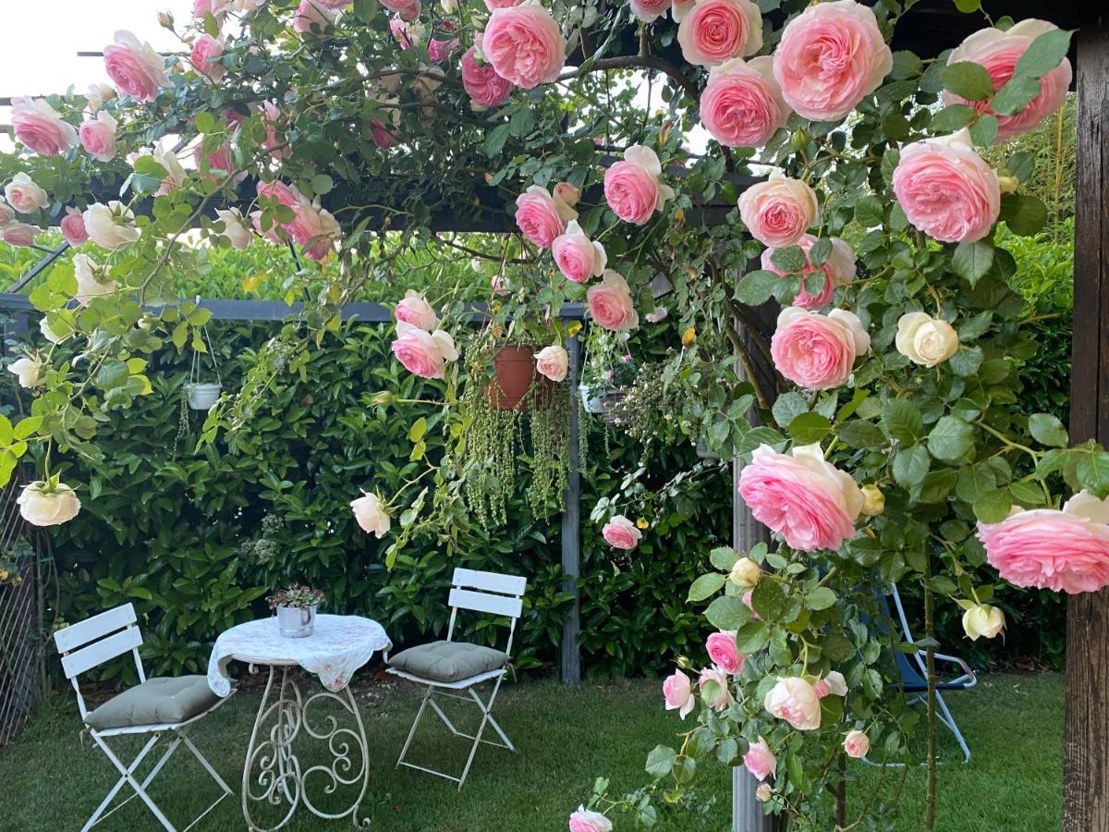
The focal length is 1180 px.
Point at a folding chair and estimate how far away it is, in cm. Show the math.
Position in the image: (464, 660)
Edge pixels: (431, 773), (490, 573)
Apparent size = √((490 - 431)² + (773 - 573)²) = 209 px
Real size ≈ 78.4 cm
Distance = focal length × real size / apparent size = 1180 × 78.4 / 209 = 442.6 cm
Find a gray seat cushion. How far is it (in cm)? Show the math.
Position in the image: (154, 703)
Edge pixels: (84, 719), (211, 690)
Apparent size = √((211 - 84)² + (719 - 690)²) = 130 px
Real size ≈ 43.0 cm
Distance = focal length × real size / apparent size = 1180 × 43.0 / 130 = 390.3 cm
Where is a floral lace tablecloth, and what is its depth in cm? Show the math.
Position in the image: (307, 653)
Edge pixels: (210, 659), (392, 643)
Apparent size = √((392 - 210)² + (659 - 643)²) = 183 px
Real size ≈ 62.2 cm
Distance = focal length × real size / apparent size = 1180 × 62.2 / 183 = 401.1 cm
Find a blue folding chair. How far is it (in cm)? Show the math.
Position in the image: (920, 672)
Edge pixels: (885, 594), (969, 761)
Apparent size = √((969 - 885)² + (761 - 594)²) = 187 px
Real size ≈ 68.7 cm
Distance = focal length × real size / apparent size = 1180 × 68.7 / 187 = 433.5 cm
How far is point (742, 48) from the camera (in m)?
2.08
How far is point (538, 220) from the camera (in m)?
2.33
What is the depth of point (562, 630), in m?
5.28
